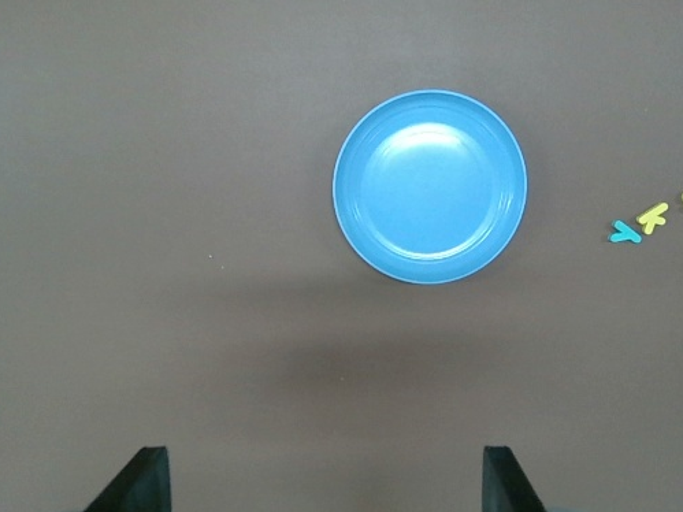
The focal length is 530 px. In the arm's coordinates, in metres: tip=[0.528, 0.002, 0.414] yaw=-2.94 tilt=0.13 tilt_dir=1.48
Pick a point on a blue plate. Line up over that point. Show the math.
Blue plate: pixel (431, 175)
Going straight down, the gripper lands at: (366, 235)
Error right in the image ~ 0.069 m
Error up in the image ~ 0.061 m
Image right, in the arm's axes = (cos(yaw), sin(yaw)) = (cos(-2.94), sin(-2.94)) = (-0.980, -0.200)
Image up, in the arm's axes = (-sin(yaw), cos(yaw)) = (0.200, -0.980)
Move = error right * image right + error up * image up = 0.069 * (-0.980, -0.200) + 0.061 * (0.200, -0.980) = (-0.055, -0.074) m
Target = tip + move = (0.528, 0.002) + (-0.055, -0.074) = (0.473, -0.072) m
Distance to move = sqrt((-0.055)**2 + (-0.074)**2) = 0.092 m
Lined up before moving (within 0.02 m)? 0.092 >= 0.02, so no
